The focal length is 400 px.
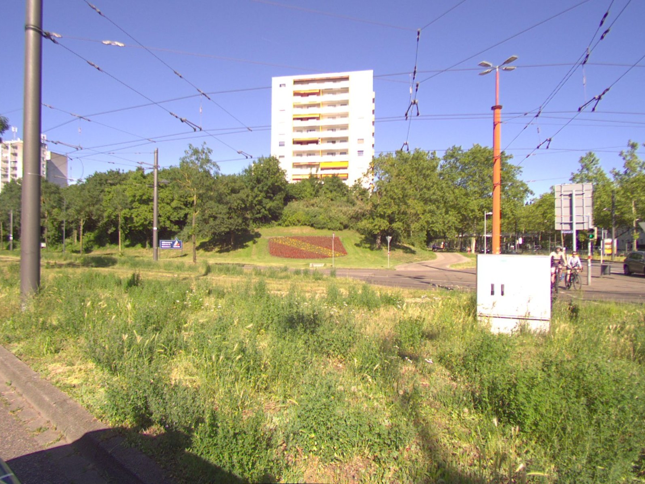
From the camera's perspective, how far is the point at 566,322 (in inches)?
274

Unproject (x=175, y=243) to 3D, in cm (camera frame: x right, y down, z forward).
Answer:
(-1706, 16, 4562)

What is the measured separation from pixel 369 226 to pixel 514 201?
1434 inches

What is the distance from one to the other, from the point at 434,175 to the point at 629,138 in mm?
30649

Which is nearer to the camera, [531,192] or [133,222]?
[133,222]

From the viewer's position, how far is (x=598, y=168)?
5677 centimetres

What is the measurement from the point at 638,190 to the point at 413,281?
39436 millimetres

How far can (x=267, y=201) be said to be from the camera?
52.9 meters

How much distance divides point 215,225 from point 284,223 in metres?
13.6

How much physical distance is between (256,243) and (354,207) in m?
17.0

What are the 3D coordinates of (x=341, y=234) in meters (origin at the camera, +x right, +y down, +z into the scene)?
(2.39, -1.01, 53.37)

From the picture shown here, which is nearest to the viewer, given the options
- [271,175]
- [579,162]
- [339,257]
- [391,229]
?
[339,257]

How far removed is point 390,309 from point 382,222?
36.3 meters

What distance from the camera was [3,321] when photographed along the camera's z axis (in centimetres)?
640

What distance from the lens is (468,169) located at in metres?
75.1

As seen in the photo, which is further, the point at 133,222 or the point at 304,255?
the point at 133,222

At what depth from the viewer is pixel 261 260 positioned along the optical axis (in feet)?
142

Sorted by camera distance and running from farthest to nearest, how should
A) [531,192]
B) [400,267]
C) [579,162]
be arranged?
[531,192] → [579,162] → [400,267]

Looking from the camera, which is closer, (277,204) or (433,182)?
(277,204)

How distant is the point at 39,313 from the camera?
6906mm

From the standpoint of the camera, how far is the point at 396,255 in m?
48.9

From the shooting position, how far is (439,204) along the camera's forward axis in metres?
71.6

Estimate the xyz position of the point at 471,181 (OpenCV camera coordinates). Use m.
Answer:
(26.17, -10.42, 73.39)
